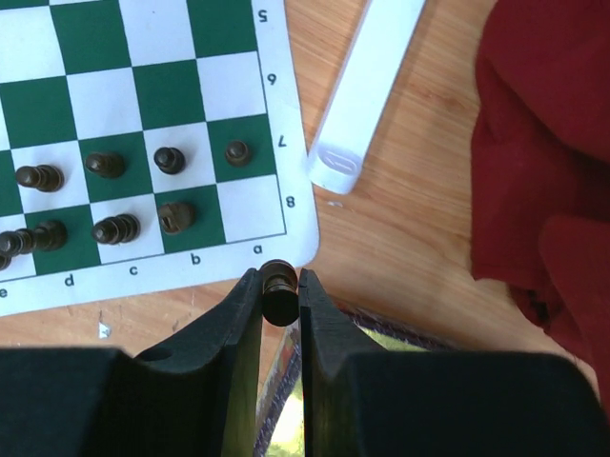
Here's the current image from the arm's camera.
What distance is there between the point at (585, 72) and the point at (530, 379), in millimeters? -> 219mm
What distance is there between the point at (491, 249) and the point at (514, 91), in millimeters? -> 94mm
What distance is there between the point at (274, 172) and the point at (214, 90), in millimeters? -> 59mm
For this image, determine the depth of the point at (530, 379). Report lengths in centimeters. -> 3.2cm
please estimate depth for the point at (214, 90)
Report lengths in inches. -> 9.5in
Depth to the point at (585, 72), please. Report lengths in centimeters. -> 19.6cm
